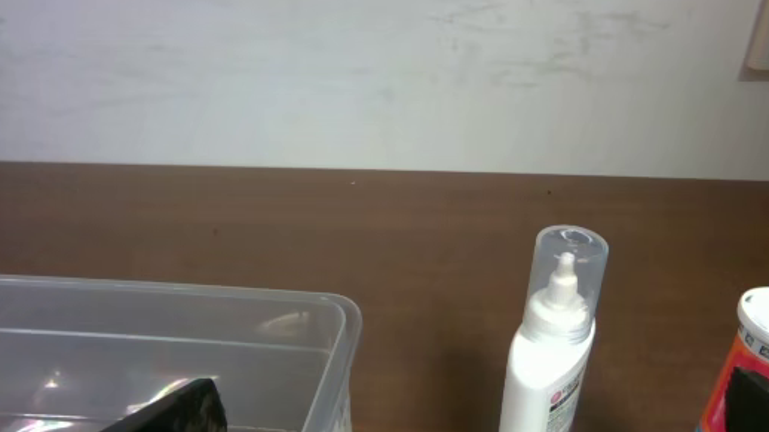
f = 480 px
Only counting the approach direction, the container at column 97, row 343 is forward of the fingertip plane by 132 mm.
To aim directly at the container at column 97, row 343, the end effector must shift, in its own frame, down.
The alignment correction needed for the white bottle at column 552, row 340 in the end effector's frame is 42 mm to the right and 58 mm down.
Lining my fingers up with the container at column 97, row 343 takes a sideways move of 191 mm to the left.
